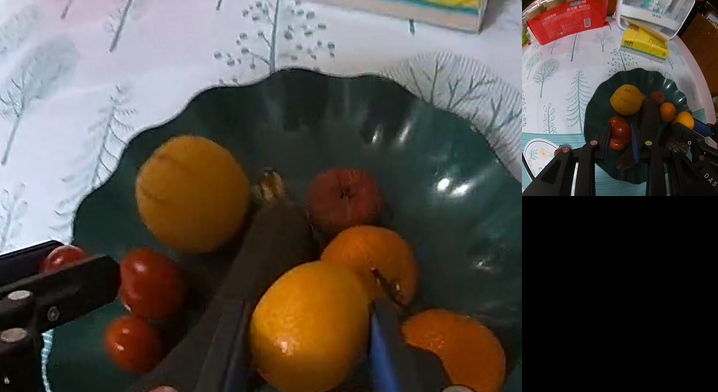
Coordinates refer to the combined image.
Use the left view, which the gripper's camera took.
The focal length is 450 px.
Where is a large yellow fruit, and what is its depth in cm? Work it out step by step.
Pixel: (192, 193)
Edges: (160, 146), (225, 244)
Size in the image = sqrt((225 - 160)^2 + (244 - 146)^2) = 118 px
Actual size: about 5.1 cm
Distance from the camera = focal length * actual size / size in the image = 450 * 5.1 / 118 = 19.4 cm
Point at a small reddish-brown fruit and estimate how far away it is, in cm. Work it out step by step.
Pixel: (344, 197)
Edges: (308, 212), (378, 187)
Size in the image = sqrt((378 - 308)^2 + (212 - 187)^2) = 74 px
Actual size: about 3.1 cm
Distance from the camera = focal length * actual size / size in the image = 450 * 3.1 / 74 = 18.9 cm
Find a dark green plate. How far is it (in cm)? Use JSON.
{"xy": [482, 160], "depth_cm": 18.1}
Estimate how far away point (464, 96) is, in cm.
22.2
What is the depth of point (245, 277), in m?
0.173
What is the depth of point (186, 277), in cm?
20.8
